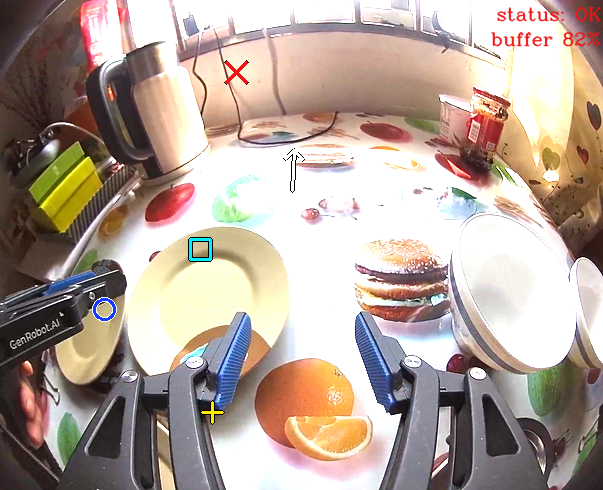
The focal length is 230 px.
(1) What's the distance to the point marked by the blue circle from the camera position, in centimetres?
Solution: 17.2 centimetres
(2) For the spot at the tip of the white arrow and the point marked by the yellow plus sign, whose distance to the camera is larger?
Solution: the spot at the tip of the white arrow
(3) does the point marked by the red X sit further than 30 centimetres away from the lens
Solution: yes
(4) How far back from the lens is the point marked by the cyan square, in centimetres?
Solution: 20.0 centimetres
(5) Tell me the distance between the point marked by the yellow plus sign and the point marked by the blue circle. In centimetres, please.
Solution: 20.5 centimetres
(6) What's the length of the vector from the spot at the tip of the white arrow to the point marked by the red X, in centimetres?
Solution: 30.8 centimetres
